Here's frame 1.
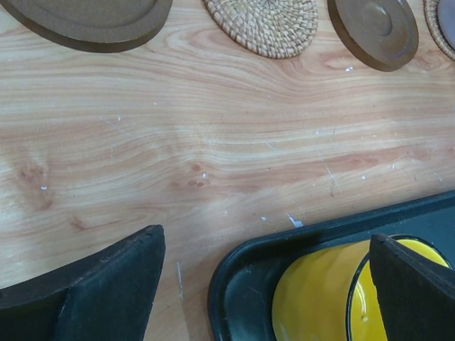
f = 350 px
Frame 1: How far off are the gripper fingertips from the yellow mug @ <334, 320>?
57 mm

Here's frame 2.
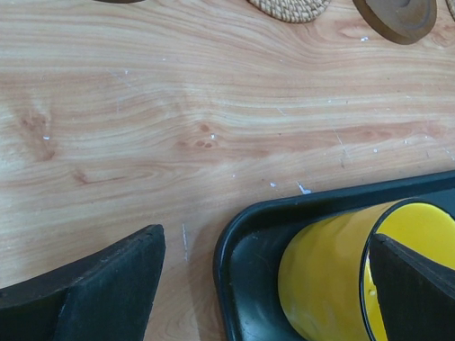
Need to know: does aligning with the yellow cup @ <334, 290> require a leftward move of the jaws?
No

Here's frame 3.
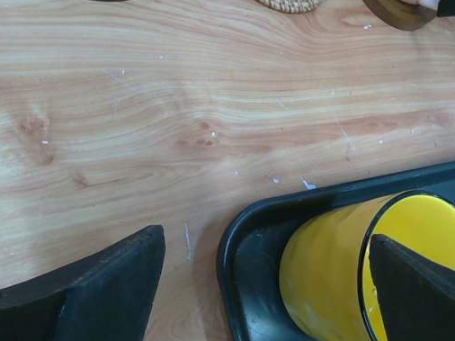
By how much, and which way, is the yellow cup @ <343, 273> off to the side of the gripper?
36 mm to the right

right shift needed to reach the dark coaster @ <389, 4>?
Yes

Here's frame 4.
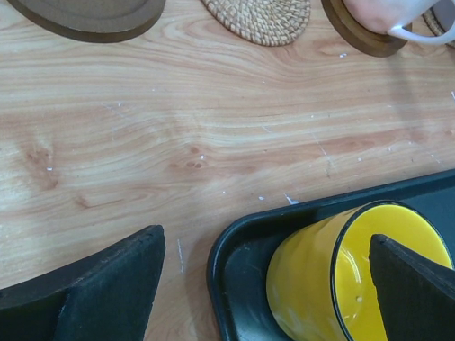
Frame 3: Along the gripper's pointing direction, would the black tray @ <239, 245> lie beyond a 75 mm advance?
No

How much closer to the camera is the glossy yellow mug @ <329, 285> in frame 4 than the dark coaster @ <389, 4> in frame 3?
131 mm

